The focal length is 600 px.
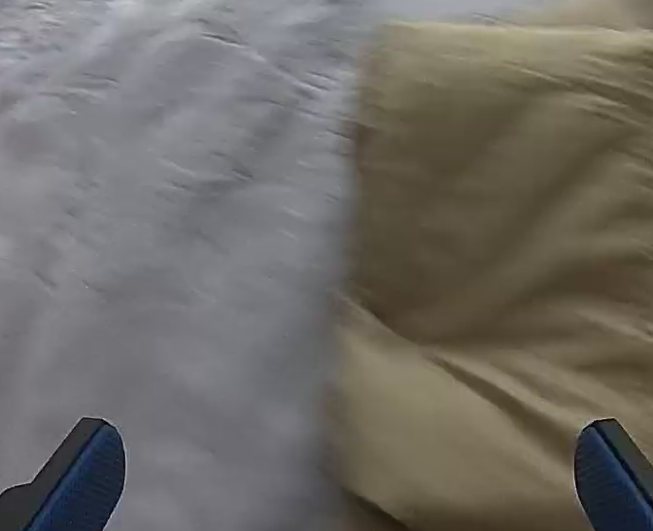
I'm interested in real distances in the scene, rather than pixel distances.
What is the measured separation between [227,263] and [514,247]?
0.109 meters

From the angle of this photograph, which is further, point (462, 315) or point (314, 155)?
point (314, 155)

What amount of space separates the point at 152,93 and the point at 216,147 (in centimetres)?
5.2

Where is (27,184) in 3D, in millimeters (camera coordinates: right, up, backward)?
(-140, 37, -258)

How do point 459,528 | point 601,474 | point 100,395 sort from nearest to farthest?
point 601,474 → point 459,528 → point 100,395

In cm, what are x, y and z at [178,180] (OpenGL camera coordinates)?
(-6.2, 3.5, -24.6)

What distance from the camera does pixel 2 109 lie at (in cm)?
28.5

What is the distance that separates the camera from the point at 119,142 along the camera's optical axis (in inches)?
10.28

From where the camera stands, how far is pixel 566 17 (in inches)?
8.11

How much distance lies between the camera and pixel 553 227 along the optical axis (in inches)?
6.41

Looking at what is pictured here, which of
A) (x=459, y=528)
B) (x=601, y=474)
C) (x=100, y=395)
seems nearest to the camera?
(x=601, y=474)

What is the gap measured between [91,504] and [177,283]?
134 mm

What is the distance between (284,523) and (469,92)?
0.147m

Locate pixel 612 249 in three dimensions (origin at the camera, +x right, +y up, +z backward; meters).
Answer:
(0.080, 0.004, -0.157)

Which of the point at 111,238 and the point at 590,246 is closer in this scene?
the point at 590,246

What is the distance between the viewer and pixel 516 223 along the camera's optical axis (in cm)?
16.7

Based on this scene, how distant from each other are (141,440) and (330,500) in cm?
6.8

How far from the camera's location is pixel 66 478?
0.289 feet

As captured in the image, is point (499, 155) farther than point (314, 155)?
No

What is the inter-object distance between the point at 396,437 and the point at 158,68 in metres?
0.217

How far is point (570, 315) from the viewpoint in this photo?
0.508ft

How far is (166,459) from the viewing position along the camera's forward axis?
192 millimetres

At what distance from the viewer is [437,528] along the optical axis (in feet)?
0.460
